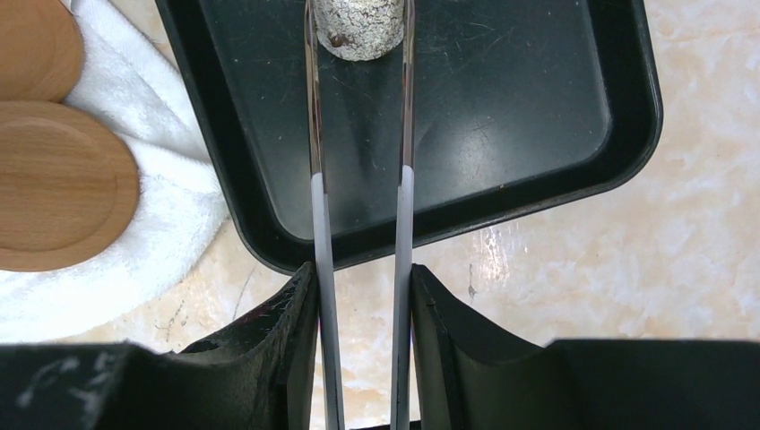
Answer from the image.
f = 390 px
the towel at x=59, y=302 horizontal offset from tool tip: 182 mm left
